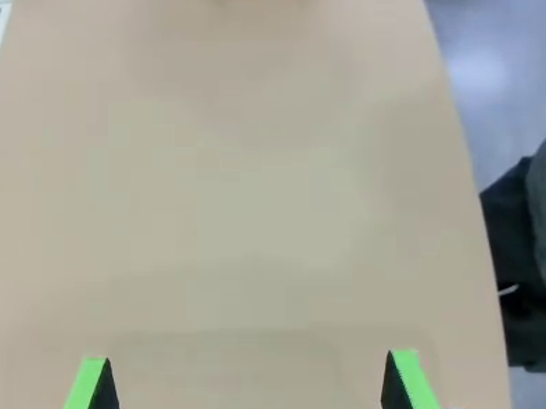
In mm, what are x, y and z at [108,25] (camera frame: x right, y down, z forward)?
(-217, -241, 622)

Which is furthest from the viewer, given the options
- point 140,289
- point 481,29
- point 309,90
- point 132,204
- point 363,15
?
point 481,29

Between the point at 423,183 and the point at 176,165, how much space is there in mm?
278

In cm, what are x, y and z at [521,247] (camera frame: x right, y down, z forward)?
(39.3, 6.4, 72.7)

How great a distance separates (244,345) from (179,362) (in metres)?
0.07

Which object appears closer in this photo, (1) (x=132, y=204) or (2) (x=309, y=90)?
(1) (x=132, y=204)

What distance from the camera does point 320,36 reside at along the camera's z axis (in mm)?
631

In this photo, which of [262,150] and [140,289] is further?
[262,150]

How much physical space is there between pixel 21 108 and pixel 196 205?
0.26 meters

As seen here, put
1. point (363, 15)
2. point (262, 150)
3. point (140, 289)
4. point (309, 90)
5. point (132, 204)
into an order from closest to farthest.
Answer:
point (140, 289) → point (132, 204) → point (262, 150) → point (309, 90) → point (363, 15)

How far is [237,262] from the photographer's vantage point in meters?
0.51

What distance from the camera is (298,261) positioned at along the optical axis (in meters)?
0.51

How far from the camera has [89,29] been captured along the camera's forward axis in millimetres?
618

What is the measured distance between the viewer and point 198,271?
1.644ft

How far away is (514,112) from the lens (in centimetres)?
171.9

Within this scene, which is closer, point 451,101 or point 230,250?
point 230,250

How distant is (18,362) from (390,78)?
0.54 metres

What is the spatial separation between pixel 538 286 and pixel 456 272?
0.979 ft

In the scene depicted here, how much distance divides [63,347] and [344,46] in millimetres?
490

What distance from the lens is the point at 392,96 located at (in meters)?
0.60

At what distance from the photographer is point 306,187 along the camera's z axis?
54.5 centimetres

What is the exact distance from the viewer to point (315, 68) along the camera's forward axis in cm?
61.0

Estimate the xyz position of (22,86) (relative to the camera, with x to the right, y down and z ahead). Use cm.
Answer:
(-31.7, -15.4, 57.8)
